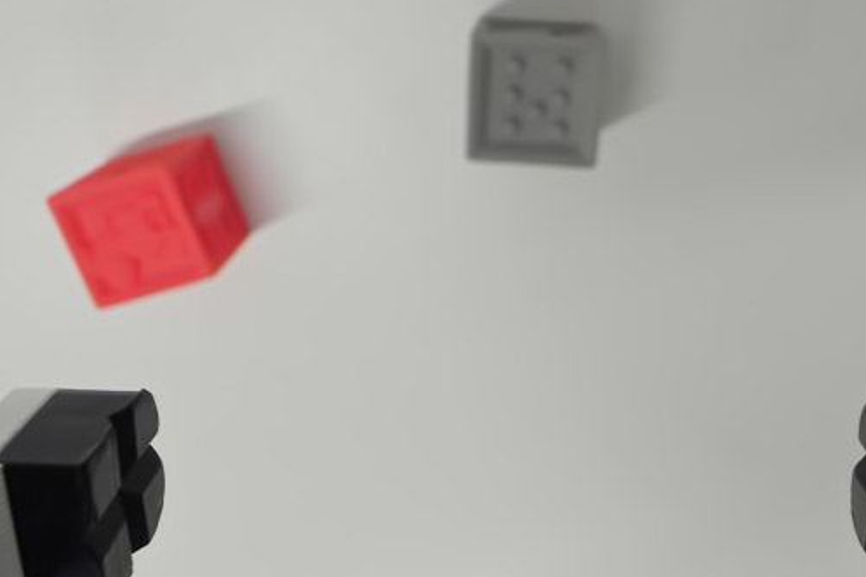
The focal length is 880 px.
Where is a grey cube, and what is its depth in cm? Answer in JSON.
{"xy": [538, 72], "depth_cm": 35.8}
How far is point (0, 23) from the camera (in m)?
0.405
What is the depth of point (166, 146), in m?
0.413
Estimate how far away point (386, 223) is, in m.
0.430
